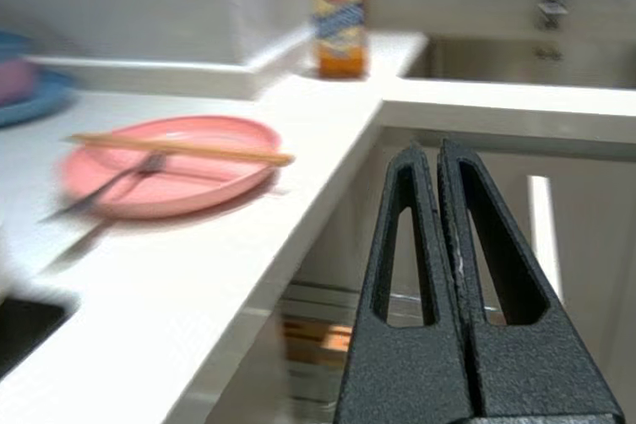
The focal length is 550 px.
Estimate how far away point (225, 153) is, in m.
0.50
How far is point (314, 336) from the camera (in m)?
0.73
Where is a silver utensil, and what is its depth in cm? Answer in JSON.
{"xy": [151, 165], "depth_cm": 52.7}
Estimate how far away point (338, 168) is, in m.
0.56
